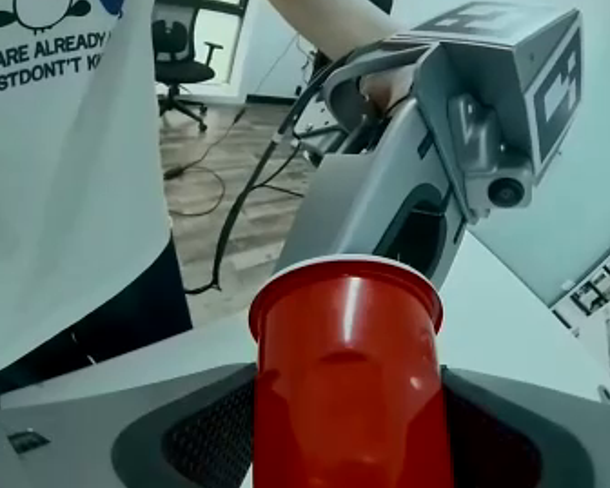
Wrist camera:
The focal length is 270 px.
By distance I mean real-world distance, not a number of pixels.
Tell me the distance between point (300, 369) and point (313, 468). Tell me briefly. approx 3.0 cm
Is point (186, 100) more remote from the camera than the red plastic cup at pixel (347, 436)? Yes.
